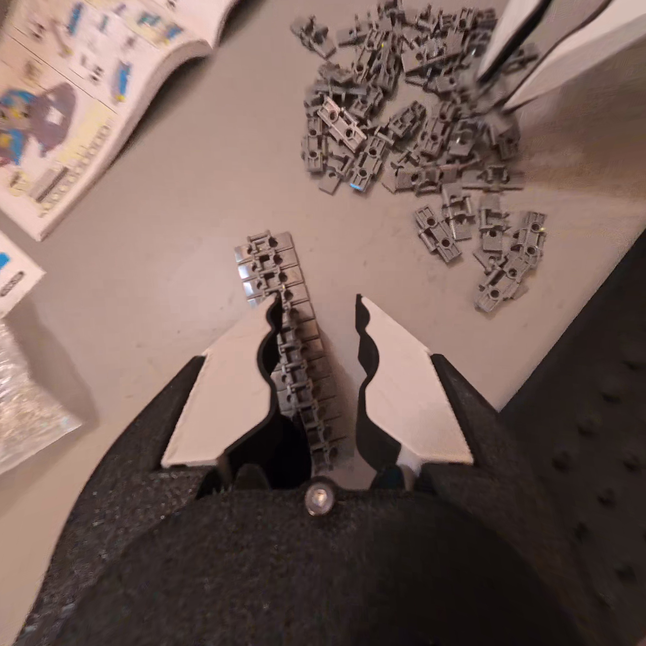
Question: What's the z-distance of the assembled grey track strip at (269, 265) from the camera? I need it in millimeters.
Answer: 176

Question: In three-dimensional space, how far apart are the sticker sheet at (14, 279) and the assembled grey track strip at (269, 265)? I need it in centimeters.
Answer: 17.6

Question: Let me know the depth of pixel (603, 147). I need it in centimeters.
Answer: 17.5

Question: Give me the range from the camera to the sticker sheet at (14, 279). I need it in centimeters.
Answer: 18.5

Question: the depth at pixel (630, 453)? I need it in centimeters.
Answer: 13.4

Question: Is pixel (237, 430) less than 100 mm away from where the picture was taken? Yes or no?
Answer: yes

